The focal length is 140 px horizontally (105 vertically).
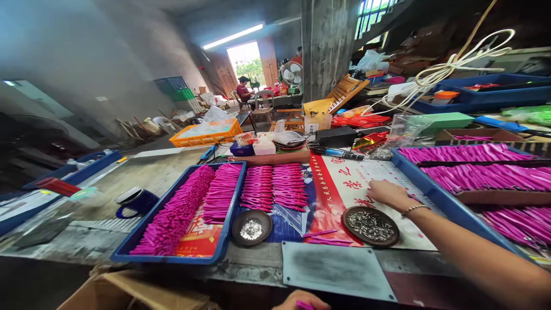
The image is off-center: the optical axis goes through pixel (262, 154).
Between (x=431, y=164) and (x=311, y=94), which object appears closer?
(x=431, y=164)

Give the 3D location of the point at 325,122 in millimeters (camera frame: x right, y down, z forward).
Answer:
(395, -270, 854)

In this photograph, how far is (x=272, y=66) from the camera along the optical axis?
16.405 ft

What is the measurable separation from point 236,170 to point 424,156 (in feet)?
2.175

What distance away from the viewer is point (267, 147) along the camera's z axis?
553 millimetres

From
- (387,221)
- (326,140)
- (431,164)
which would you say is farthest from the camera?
(326,140)

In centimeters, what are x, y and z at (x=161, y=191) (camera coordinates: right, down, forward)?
(-48.4, 22.7, 64.7)

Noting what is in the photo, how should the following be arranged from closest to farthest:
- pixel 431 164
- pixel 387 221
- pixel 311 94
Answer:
pixel 387 221
pixel 431 164
pixel 311 94

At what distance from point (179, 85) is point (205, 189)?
4.772 meters

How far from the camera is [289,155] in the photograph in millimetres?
581

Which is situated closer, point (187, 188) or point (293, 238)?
point (293, 238)

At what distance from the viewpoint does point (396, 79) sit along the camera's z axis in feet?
4.325

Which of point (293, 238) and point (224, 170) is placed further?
point (224, 170)

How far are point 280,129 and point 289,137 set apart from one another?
0.203 feet

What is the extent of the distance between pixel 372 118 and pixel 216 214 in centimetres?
99.7

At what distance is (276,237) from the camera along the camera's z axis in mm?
370

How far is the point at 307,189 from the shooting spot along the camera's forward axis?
494 mm

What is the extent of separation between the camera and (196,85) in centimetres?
443.9

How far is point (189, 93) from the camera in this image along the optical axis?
4.029 m

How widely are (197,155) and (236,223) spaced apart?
64.2 cm

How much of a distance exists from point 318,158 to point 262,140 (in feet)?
0.961

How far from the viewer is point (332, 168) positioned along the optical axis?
0.560m

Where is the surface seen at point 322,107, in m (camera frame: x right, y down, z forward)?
(0.364, -0.387, 0.832)
